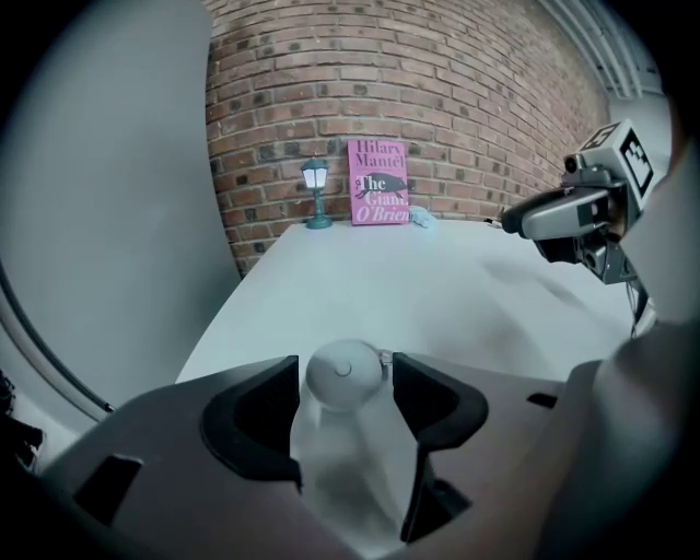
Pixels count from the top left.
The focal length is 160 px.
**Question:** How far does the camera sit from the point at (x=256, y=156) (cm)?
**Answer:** 38.4

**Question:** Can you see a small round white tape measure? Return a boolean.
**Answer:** true

